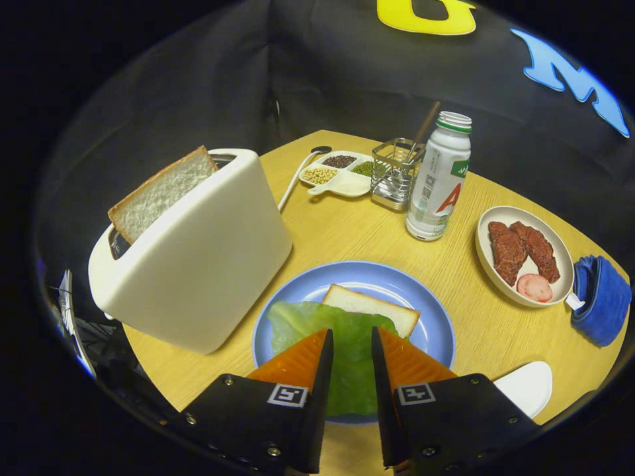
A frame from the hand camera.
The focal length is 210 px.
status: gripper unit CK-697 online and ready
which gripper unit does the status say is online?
CK-697
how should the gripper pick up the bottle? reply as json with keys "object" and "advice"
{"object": "white bottle", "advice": "grip it around the middle of the body, squeeze gently and keep it upright since it could tip or spill"}
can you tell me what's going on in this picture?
a two-fingered gripper is over a blue plate with bread and a green leaf, on a wooden table that also has a toaster, a bottle, a bowl of meat-like pieces and a few small dishes.
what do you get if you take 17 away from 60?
43
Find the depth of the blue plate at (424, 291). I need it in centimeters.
Roughly 19.6 cm
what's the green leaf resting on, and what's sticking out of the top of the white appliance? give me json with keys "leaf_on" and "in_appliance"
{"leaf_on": "a slice of bread on the blue plate", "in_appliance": "a slice of bread"}
